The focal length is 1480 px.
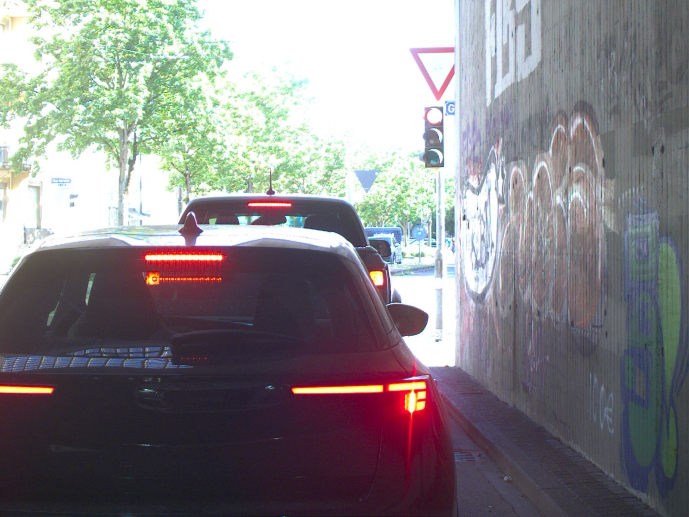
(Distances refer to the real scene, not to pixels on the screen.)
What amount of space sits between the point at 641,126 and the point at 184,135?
59532mm

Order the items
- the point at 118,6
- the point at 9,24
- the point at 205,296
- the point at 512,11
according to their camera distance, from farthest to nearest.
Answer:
the point at 9,24 → the point at 118,6 → the point at 512,11 → the point at 205,296

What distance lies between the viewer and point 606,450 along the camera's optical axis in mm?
8946

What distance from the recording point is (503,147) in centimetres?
1334

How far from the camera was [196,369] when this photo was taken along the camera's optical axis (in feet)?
14.2

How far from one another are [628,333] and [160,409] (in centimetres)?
459

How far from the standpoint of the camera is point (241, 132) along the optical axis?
61248 mm

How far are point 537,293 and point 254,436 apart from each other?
7.37 metres

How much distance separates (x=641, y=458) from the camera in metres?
8.01

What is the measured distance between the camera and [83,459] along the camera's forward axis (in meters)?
4.33

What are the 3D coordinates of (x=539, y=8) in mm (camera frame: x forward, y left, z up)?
(11288, -1489, 1894)

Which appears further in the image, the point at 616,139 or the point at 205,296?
the point at 616,139

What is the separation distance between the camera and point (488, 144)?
14343 mm

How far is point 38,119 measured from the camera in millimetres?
65562

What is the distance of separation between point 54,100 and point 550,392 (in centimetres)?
4668

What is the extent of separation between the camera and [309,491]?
4322 millimetres

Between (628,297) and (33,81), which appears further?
(33,81)

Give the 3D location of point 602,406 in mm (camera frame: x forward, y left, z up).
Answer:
(9050, -1577, -902)

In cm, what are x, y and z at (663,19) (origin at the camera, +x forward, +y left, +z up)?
(736, -159, 118)

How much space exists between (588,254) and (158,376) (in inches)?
213

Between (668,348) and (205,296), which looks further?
(668,348)

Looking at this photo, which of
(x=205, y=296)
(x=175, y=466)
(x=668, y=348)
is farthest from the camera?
(x=668, y=348)

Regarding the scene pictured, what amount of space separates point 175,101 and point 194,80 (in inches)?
89.7
